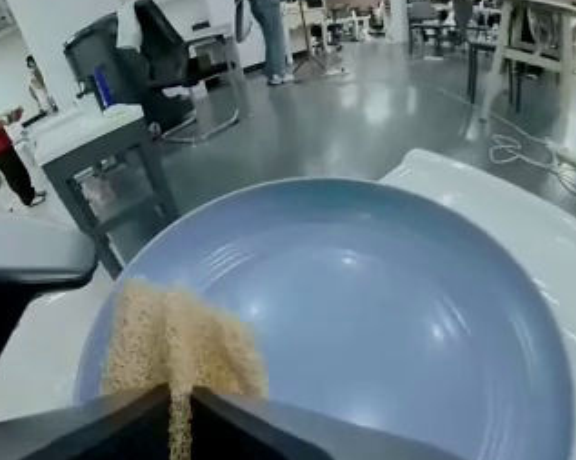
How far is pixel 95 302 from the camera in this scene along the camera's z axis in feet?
3.740

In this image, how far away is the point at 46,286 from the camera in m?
0.091

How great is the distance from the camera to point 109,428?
0.052m

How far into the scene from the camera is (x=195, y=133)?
196.4 centimetres

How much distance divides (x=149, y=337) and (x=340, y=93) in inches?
99.43

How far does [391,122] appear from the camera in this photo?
1.729 meters

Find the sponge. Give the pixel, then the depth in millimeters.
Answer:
(173, 342), 101 millimeters

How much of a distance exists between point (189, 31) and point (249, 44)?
906 millimetres

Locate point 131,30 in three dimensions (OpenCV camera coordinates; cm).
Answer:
(-79.4, -121.1, 125.0)

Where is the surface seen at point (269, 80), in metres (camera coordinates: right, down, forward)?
(-0.110, -1.562, 2.810)

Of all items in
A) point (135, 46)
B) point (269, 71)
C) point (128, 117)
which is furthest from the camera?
point (269, 71)

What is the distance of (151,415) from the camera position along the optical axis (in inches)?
2.88

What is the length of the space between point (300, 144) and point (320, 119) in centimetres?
41.3

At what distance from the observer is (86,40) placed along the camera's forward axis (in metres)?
1.438

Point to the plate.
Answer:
(400,317)

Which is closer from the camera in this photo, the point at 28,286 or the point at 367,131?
the point at 28,286

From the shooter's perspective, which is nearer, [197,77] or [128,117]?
[128,117]

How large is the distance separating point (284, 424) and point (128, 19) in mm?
1919

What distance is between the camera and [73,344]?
3.102ft
